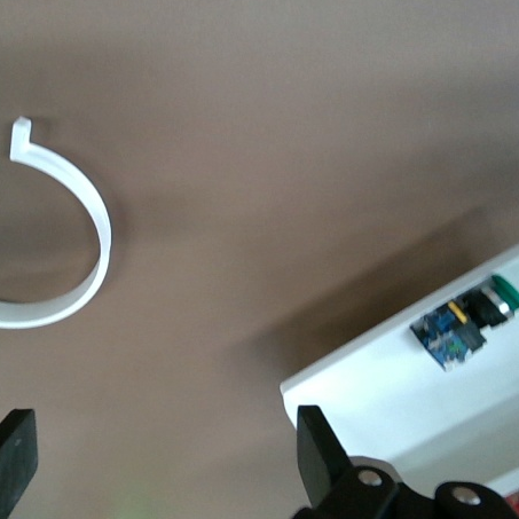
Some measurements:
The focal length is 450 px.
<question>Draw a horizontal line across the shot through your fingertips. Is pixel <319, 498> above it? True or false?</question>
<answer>false</answer>
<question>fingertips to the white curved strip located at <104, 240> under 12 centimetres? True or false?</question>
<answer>false</answer>
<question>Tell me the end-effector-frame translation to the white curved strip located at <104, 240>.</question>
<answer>6.4 centimetres left, 5.2 centimetres up and 19.9 centimetres forward</answer>
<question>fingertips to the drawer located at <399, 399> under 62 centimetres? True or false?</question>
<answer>true</answer>
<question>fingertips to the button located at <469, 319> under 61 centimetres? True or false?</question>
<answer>true</answer>
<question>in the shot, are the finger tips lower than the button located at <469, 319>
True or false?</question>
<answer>true</answer>
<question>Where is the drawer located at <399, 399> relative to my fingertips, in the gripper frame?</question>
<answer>20.4 centimetres right, 10.4 centimetres down and 25.1 centimetres forward</answer>
